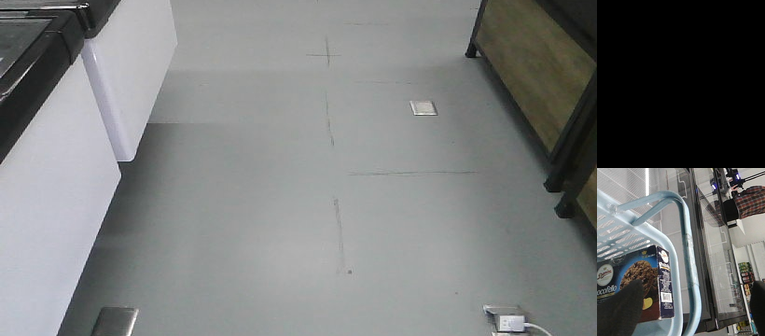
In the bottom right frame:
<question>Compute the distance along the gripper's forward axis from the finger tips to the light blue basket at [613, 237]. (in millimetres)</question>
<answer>193 millimetres</answer>
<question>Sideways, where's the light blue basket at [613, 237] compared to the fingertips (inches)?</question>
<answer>5.6 inches to the left</answer>
